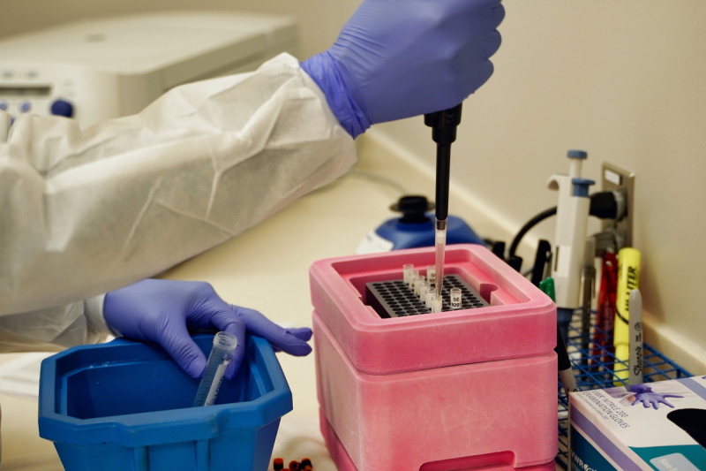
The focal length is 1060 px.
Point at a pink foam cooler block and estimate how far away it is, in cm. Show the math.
Pixel: (435, 368)
Opposite edges: (315, 338), (555, 400)
Apparent size = √((555 − 315)² + (400 − 338)²) = 248 px
Real size ≈ 17.5 cm
Depth = focal length × real size / apparent size = 1060 × 17.5 / 248 = 74.8 cm
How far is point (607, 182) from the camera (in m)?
1.028
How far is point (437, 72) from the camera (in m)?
0.797
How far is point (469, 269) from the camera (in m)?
0.859
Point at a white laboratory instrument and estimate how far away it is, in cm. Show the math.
Pixel: (569, 237)
Opposite edges: (564, 338), (574, 150)
Apparent size = √((574 − 564)² + (338 − 150)²) = 188 px
Real size ≈ 17.2 cm
Depth = focal length × real size / apparent size = 1060 × 17.2 / 188 = 97.0 cm
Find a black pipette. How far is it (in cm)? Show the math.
Pixel: (442, 177)
Opposite edges: (439, 297), (444, 110)
Apparent size = √((444 − 439)² + (297 − 110)²) = 187 px
Real size ≈ 14.1 cm
Depth = focal length × real size / apparent size = 1060 × 14.1 / 187 = 79.9 cm
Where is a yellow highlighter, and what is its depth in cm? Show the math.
Pixel: (623, 306)
Opposite edges: (618, 383), (630, 247)
Apparent size = √((630 − 618)² + (383 − 247)²) = 137 px
Real size ≈ 12.1 cm
Depth = focal length × real size / apparent size = 1060 × 12.1 / 137 = 93.6 cm
